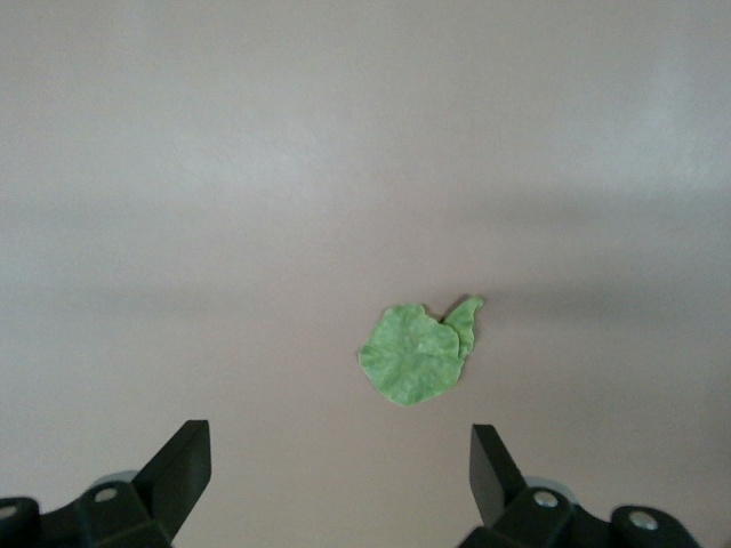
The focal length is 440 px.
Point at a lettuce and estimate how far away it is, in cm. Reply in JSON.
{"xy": [418, 354], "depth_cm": 46.7}
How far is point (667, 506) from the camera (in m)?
0.486
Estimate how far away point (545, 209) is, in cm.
43.3
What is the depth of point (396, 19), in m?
0.410
